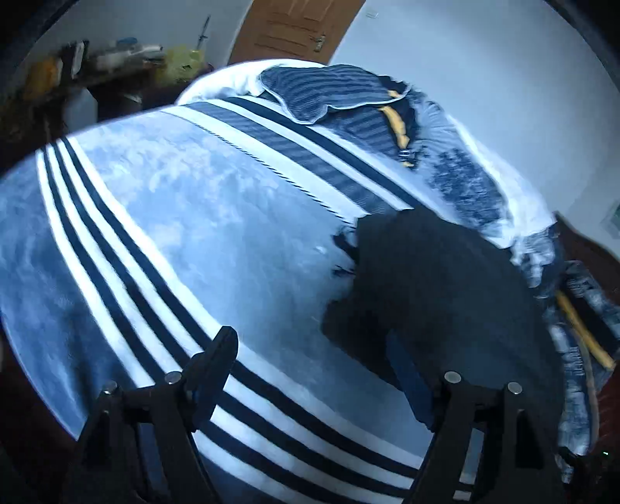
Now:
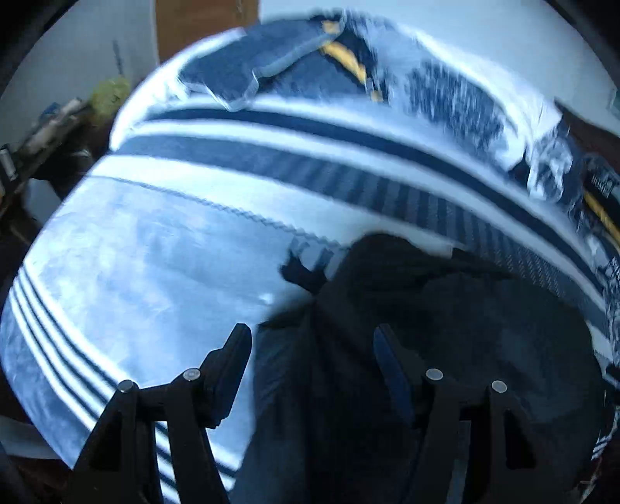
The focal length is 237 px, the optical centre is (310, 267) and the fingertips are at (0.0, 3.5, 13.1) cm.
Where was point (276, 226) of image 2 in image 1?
[329, 209]
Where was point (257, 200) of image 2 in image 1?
[315, 189]
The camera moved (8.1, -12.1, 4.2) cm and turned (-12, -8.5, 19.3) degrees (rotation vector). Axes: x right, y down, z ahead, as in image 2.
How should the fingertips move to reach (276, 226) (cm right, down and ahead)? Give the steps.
In image 1: (329, 209)
Lens distortion: small
With the camera's turn undone = (329, 209) rotated by (12, 8.5, -19.3) degrees = (336, 142)
Parallax in y = 142 − 226 = -84 px
Pixels from centre = 142 − 267 = -125 px
Depth = (focal length × move down − pixels from centre × move ahead) ÷ parallax = (237 × (-12.1) − (-125) × 4.2) ÷ (-84) = (-2867.7 − (-525)) ÷ (-84) = -2342.7 ÷ (-84) = 27.9 cm
Right of the camera = (x − centre x) × depth ÷ focal length = (276 − 310) × 27.9 ÷ 237 = -4.0 cm
Down from the camera = (y − centre y) × depth ÷ focal length = (226 − 267) × 27.9 ÷ 237 = -4.8 cm
From the fingertips = (right, down, depth) − fingertips = (-4.0, -4.8, 27.9) − (0.0, 3.5, 13.1) = (-4.0, -8.3, 14.8) cm
Between the fingers? no
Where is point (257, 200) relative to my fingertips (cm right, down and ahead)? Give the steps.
In image 1: (315, 189)
Lens distortion: small
With the camera's turn undone = (315, 189) rotated by (12, 8.5, -19.3) degrees = (314, 126)
Parallax in y = 126 − 200 = -74 px
Pixels from centre = 126 − 267 = -141 px
Depth = (focal length × move down − pixels from centre × move ahead) ÷ parallax = (237 × (-12.1) − (-141) × 4.2) ÷ (-74) = (-2867.7 − (-592.2)) ÷ (-74) = -2275.5 ÷ (-74) = 30.8 cm
Right of the camera ≈ -7.2 cm
Down from the camera ≈ -9.1 cm
From the fingertips = (right, down, depth) − fingertips = (-7.2, -9.1, 30.8) − (0.0, 3.5, 13.1) = (-7.2, -12.6, 17.7) cm
Between the fingers? no
